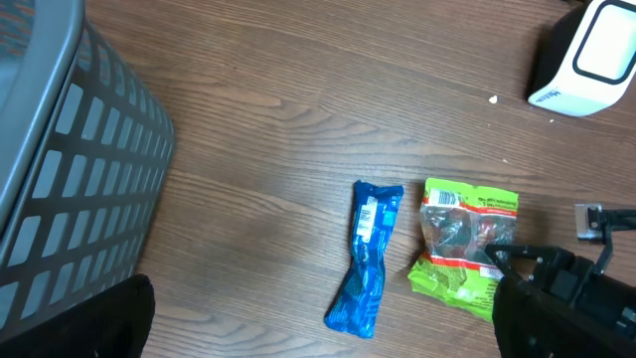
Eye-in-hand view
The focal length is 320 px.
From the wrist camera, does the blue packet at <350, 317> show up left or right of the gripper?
Right
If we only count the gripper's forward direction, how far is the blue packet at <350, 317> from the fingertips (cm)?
20.2 cm
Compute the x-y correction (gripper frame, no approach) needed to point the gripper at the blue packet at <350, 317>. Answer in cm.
Right 3.7 cm, down 24.4 cm
